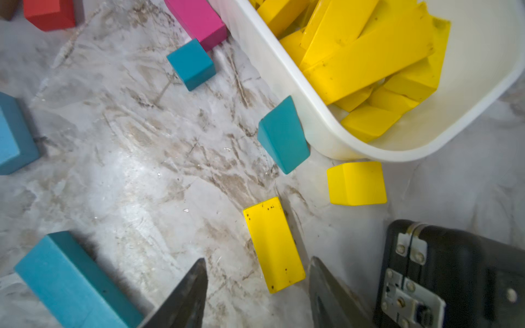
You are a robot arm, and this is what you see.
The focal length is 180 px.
**Which side of the chunky yellow block at (356, 182) would you tap to send it away from the middle of the picture, right or left?**
left

**Suppose a light puff of air blows the short yellow bar slightly toward the camera's right. Do the short yellow bar and the chunky yellow block at (356, 182) end up closer together or further apart?**
closer together

**Should a planner that only sees the right half of the picture be able to grasp the black case at (454, 269)?**
yes

**With y growing downward, would a filter keeping objects whose y is greater than the y of the chunky yellow block at (356, 182) keep the short yellow bar?**
yes

